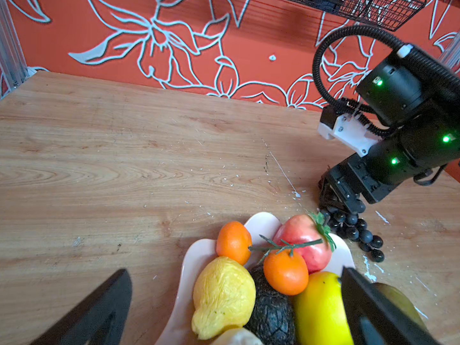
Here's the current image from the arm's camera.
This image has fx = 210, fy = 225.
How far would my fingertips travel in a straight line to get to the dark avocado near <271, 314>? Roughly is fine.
14 cm.

